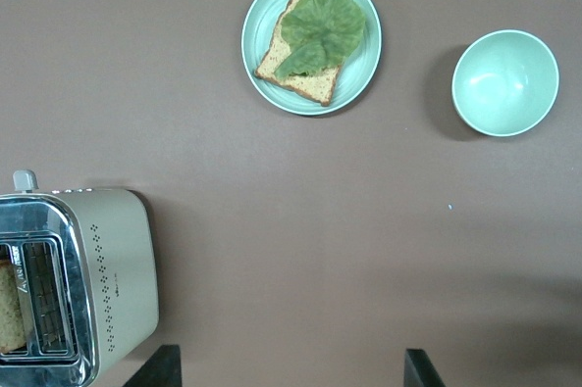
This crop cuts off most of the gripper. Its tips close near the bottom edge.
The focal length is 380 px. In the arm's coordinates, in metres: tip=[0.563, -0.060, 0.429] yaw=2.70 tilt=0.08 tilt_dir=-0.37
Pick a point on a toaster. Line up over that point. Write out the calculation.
Toaster: pixel (77, 246)
Going straight down, the gripper lands at: (333, 239)
Gap right in the image ≈ -0.296 m
Gap up in the image ≈ 0.017 m
Image right, in the arm's axes = (cos(yaw), sin(yaw)) = (cos(2.70), sin(2.70)) = (-0.904, 0.427)
Image up, in the arm's axes = (-sin(yaw), cos(yaw)) = (-0.427, -0.904)
Move = gap right * image right + gap up * image up = -0.296 * (-0.904, 0.427) + 0.017 * (-0.427, -0.904) = (0.260, -0.142) m
New position = tip + move = (0.563, -0.060) + (0.260, -0.142) = (0.823, -0.202) m
Distance to move = sqrt(0.260^2 + (-0.142)^2) = 0.296 m
Lined up before the move (within 0.02 m)? 0.296 >= 0.02, so no
